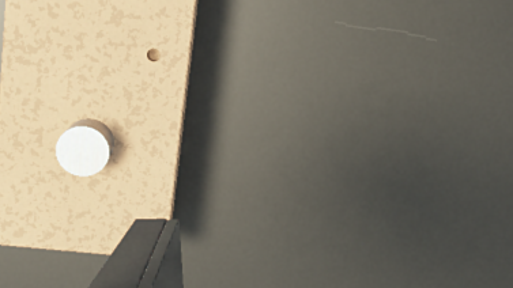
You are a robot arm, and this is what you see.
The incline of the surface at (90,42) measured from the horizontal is 0°.
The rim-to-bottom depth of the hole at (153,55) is 0.005 m.
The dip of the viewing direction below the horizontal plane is 76°.
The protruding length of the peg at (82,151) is 0.013 m.
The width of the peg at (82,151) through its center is 0.017 m.
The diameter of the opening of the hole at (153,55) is 0.005 m.
